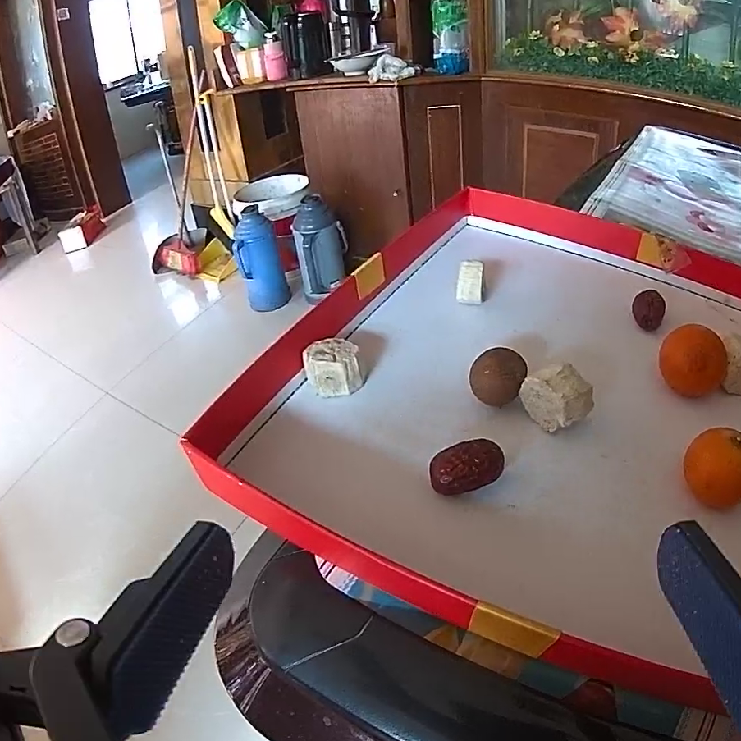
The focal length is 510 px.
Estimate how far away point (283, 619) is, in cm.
15.5
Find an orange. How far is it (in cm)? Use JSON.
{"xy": [720, 466], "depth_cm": 16.6}
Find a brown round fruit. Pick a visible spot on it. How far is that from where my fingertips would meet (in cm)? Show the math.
Where the fingertips would meet: at (442, 514), depth ≈ 13.1 cm
Brown round fruit: at (496, 373), depth ≈ 20.7 cm
Ahead = object depth - fingertip depth = 20.7 - 13.1 = 7.6 cm
Right of the fingertips ≈ 2.2 cm
Down from the fingertips ≈ -3.9 cm
Straight-line distance = √(ahead² + right² + down²) = √(7.6² + 2.2² + (-3.9)²) = 8.8 cm
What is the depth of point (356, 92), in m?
1.31
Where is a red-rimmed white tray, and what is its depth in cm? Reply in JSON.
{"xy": [542, 562], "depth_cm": 16.5}
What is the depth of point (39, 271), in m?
2.19
